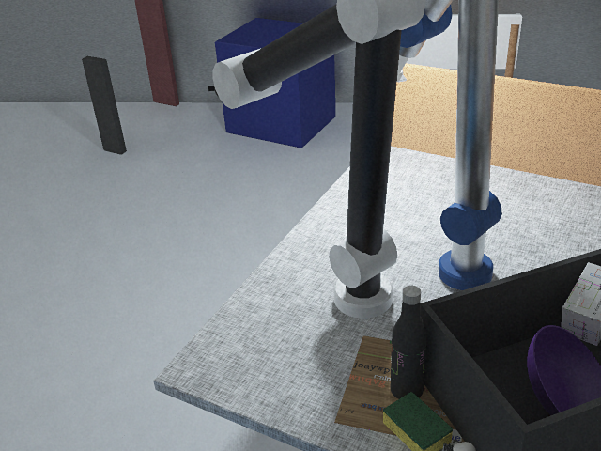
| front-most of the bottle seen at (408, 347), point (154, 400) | the bottle seen at (408, 347) |
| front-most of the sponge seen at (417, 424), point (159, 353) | the sponge seen at (417, 424) |
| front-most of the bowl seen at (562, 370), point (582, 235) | the bowl seen at (562, 370) |
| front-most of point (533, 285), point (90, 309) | point (533, 285) |
